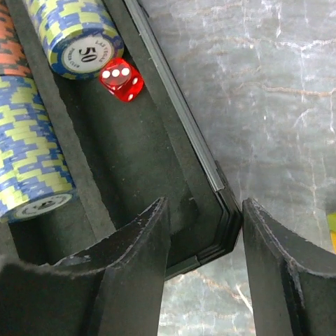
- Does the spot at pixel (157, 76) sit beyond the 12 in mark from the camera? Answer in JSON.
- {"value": false}
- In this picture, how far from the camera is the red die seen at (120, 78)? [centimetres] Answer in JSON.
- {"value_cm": 17.1}
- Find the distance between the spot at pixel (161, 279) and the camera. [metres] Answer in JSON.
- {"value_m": 0.113}
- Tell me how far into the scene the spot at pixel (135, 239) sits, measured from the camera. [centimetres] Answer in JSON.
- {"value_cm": 9.3}
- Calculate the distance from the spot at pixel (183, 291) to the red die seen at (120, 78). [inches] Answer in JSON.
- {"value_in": 5.3}
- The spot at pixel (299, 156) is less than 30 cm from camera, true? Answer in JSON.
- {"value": true}
